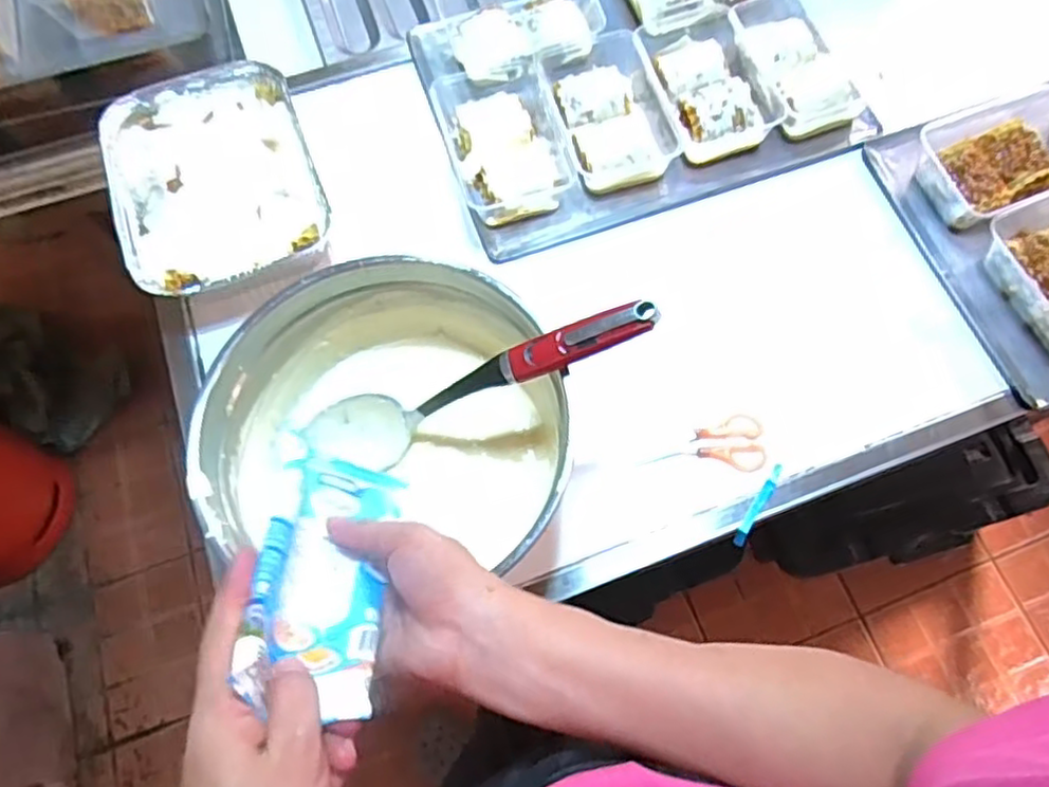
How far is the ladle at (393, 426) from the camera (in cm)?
55.0
